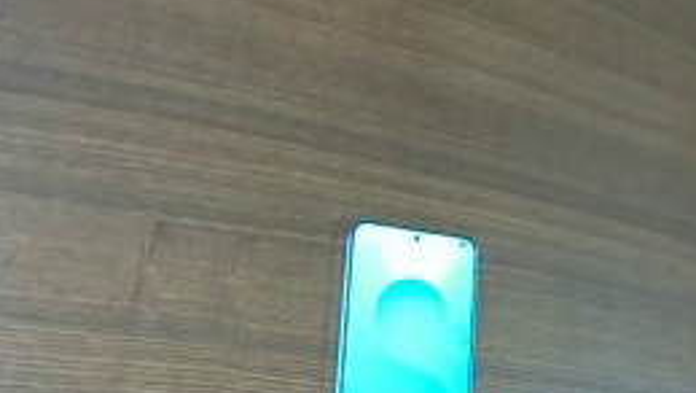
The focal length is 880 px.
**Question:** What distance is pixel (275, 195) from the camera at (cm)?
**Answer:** 43.2 centimeters.

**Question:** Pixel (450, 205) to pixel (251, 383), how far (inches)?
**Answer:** 5.5 inches.

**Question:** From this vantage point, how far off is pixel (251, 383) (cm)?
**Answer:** 40.7 centimeters.

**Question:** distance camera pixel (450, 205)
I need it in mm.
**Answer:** 464 millimeters.

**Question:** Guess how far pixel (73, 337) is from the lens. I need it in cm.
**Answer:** 38.7 centimeters.

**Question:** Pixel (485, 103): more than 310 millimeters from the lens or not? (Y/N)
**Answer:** Y.

